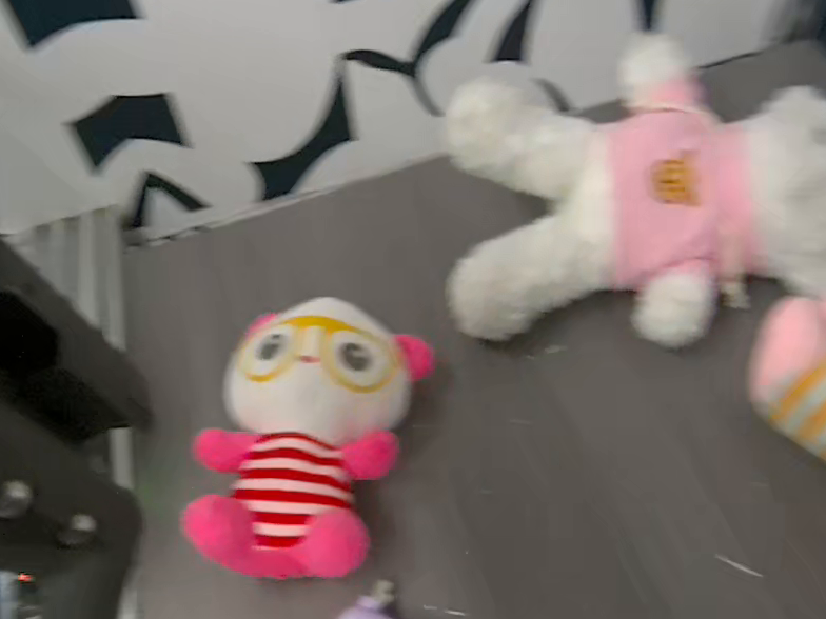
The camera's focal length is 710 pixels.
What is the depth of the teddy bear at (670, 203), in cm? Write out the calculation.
Real size: about 21.4 cm
Edges: (667, 40), (673, 346)
Size in the image = sqrt((673 - 667)^2 + (346 - 40)^2) = 306 px
Distance = focal length * real size / size in the image = 710 * 21.4 / 306 = 49.7 cm
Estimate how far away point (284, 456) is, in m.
0.446
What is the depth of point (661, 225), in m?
0.502
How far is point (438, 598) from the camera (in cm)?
44.6
